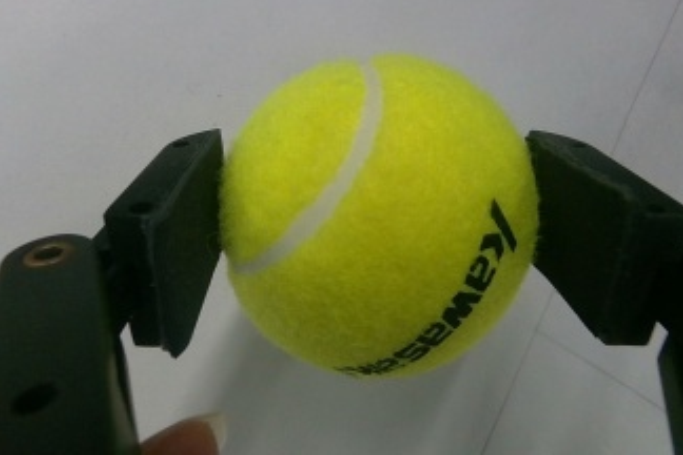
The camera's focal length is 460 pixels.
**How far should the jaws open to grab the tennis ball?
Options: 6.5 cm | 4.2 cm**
6.5 cm

